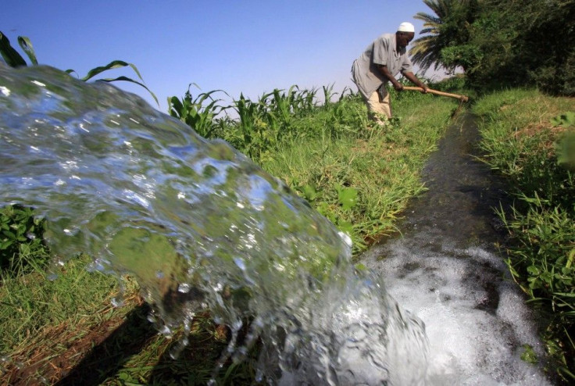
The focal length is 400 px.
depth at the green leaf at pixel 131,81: 2.89 m
